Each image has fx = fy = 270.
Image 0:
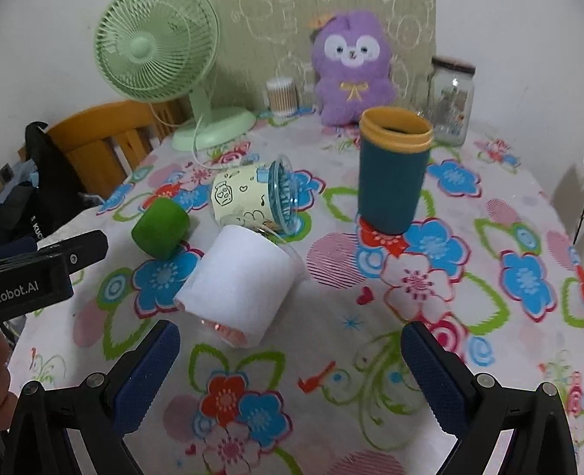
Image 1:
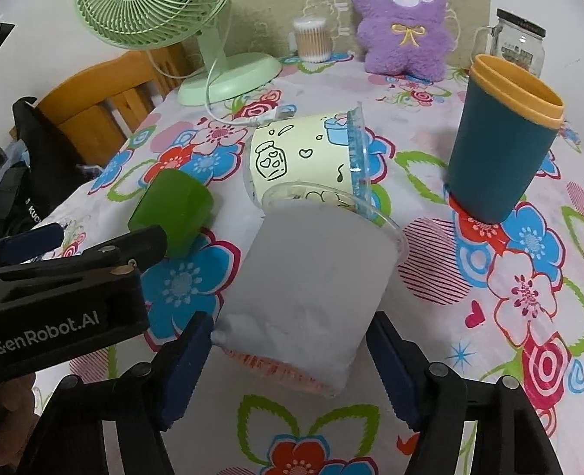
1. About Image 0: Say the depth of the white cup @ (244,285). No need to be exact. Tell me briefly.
Roughly 16 cm from the viewpoint.
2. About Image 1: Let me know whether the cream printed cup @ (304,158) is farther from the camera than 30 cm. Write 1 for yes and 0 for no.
0
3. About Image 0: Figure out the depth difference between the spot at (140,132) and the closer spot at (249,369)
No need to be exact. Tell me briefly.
It's 42 cm deeper.
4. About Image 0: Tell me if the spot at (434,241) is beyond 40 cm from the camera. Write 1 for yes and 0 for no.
0
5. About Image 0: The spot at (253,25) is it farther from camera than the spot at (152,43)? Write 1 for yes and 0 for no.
1
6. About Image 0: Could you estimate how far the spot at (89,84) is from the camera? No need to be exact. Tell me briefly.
Its depth is about 50 cm.
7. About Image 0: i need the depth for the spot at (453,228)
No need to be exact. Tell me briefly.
About 25 cm.
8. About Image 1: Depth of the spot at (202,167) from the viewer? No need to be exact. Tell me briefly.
Roughly 25 cm from the viewpoint.
